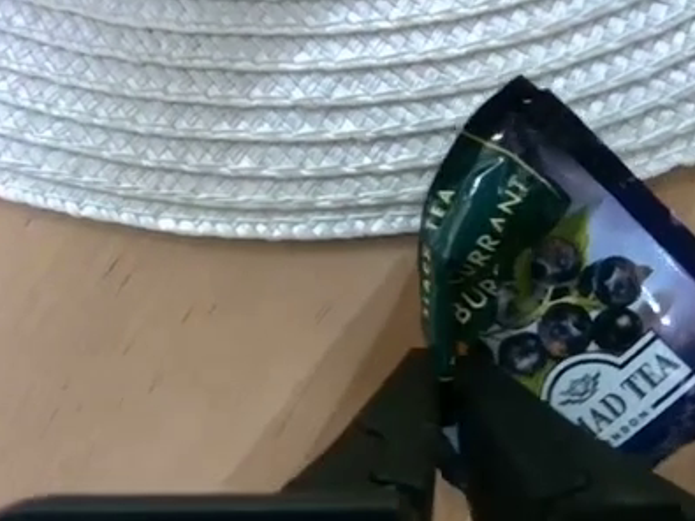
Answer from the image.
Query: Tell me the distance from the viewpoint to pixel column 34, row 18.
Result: 7.7 centimetres.
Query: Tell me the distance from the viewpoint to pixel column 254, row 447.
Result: 8.7 centimetres.
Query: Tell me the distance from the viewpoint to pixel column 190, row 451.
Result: 8.9 centimetres.
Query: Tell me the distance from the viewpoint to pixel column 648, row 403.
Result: 7.5 centimetres.
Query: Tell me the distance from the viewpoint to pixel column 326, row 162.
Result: 7.6 centimetres.
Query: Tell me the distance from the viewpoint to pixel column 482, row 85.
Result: 7.2 centimetres.
